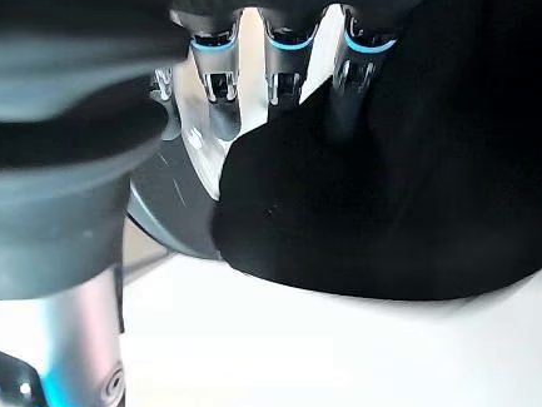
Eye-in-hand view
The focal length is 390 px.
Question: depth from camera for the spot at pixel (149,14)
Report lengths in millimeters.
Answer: About 63 mm from the camera.

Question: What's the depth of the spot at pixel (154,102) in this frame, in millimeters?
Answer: The spot at pixel (154,102) sits about 76 mm away.

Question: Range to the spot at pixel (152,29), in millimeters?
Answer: The camera is 64 mm from the spot at pixel (152,29).

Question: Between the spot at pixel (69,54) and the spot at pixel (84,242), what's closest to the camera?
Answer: The spot at pixel (69,54) is in front.

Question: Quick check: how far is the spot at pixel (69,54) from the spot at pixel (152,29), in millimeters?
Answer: Somewhere around 14 mm.

